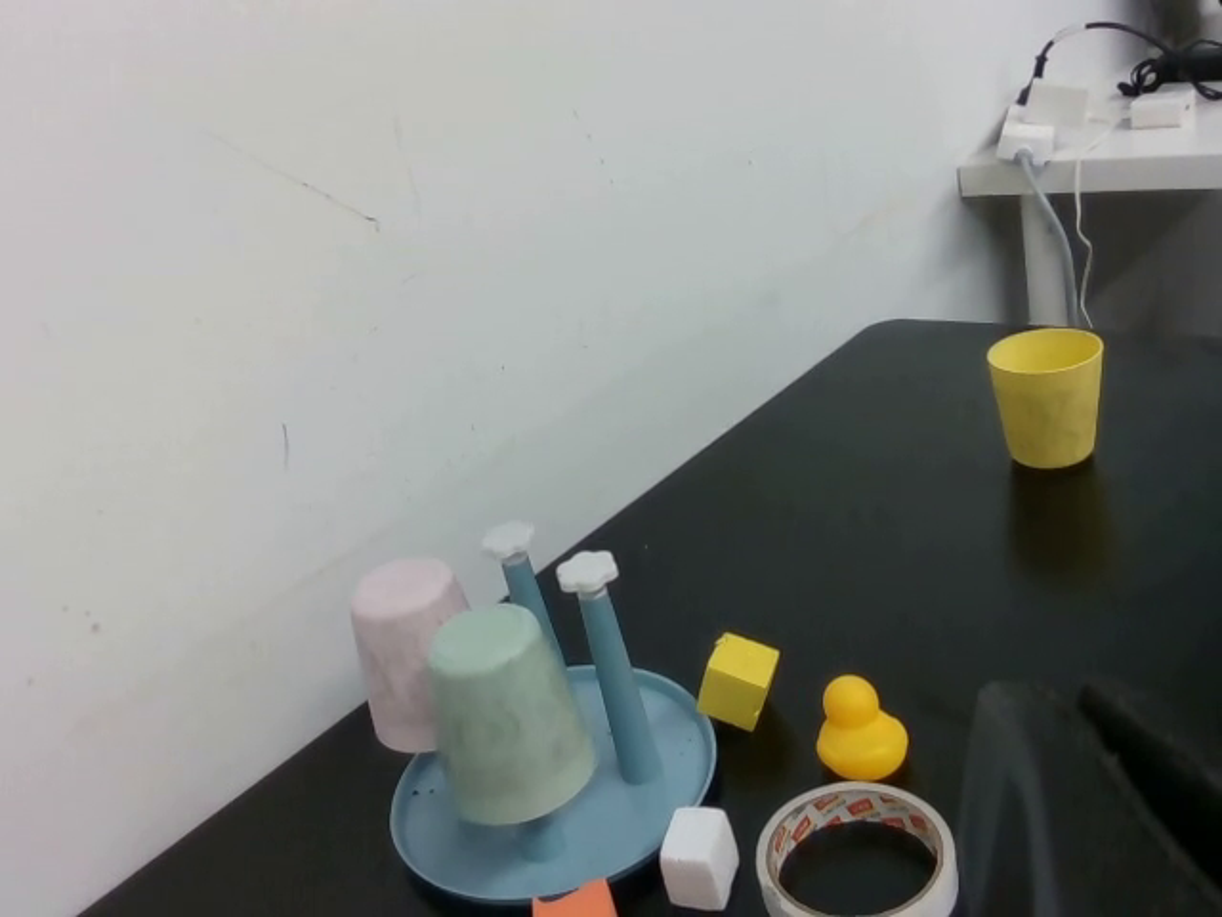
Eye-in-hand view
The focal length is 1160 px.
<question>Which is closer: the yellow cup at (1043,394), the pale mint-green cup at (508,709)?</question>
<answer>pale mint-green cup</answer>
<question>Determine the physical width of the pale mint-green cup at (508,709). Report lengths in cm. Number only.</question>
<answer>7</answer>
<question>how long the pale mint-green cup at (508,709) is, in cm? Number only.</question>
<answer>10</answer>
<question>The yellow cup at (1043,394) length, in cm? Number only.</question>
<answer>11</answer>
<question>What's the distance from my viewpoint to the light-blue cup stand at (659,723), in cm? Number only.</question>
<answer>68</answer>
